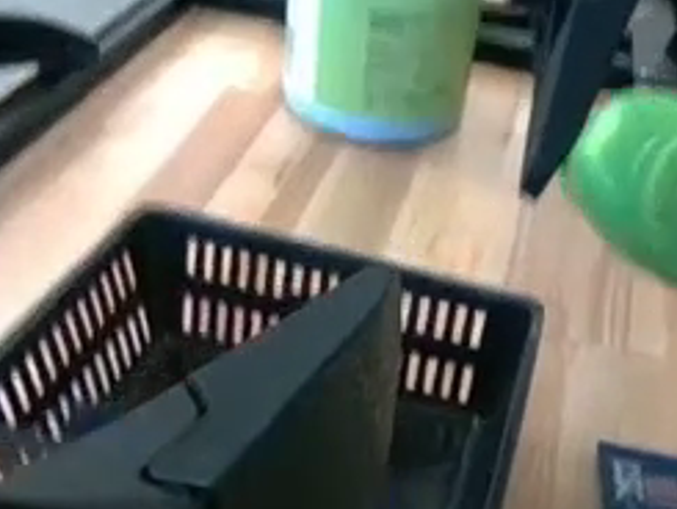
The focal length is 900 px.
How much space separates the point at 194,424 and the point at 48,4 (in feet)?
9.19

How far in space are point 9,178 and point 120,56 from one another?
0.12m

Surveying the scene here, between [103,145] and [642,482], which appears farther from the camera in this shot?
[103,145]

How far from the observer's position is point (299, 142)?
0.50 m

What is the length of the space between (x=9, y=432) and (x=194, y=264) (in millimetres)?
100

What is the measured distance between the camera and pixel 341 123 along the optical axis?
499mm

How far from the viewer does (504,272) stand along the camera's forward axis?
419 millimetres

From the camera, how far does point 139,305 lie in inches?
13.98

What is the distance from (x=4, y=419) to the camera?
0.964 ft

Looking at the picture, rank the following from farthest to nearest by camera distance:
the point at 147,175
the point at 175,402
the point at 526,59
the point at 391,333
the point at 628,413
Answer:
the point at 526,59 → the point at 147,175 → the point at 628,413 → the point at 391,333 → the point at 175,402

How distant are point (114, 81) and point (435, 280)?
288mm

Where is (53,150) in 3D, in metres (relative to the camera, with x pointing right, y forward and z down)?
(-0.138, 0.480, -0.053)

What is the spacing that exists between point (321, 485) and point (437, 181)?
405 mm

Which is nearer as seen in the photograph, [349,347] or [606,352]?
[349,347]

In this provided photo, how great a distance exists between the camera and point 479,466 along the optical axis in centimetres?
31.1

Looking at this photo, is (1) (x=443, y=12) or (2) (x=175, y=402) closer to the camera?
(2) (x=175, y=402)

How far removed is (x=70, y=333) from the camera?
12.56 inches

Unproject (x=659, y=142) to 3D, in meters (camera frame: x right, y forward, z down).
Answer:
(0.040, 0.107, -0.014)

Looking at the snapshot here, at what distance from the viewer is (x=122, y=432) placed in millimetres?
74

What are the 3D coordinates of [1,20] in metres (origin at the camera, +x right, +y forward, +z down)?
(-0.167, 0.488, -0.120)

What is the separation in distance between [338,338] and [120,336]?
27.0cm

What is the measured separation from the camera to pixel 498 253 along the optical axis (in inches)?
16.94

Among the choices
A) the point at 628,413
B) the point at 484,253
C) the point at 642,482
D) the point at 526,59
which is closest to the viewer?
the point at 642,482
